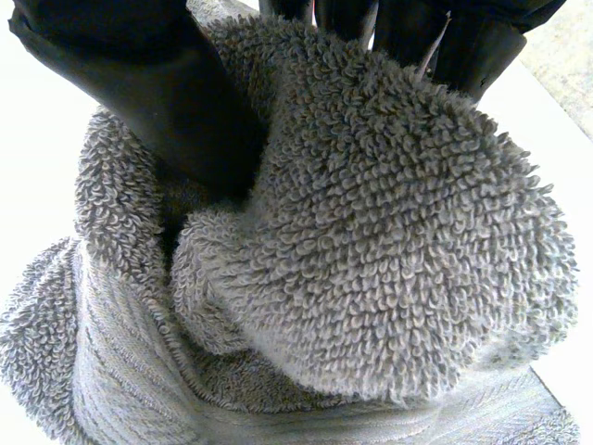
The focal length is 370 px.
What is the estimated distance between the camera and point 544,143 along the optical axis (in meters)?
0.54

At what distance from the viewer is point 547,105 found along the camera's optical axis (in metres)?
0.64

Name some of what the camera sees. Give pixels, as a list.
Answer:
- towel (389,260)

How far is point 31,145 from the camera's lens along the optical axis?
1.242 ft

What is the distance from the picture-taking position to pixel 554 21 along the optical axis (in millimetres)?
683

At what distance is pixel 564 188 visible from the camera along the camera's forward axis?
0.48m

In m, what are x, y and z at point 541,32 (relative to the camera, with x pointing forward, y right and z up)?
(0.703, 0.483, 0.363)

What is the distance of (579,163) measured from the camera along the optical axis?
538 mm

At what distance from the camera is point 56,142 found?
384 mm

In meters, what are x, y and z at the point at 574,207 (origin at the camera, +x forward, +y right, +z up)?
(0.454, 0.352, 0.015)

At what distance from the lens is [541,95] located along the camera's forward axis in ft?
2.17
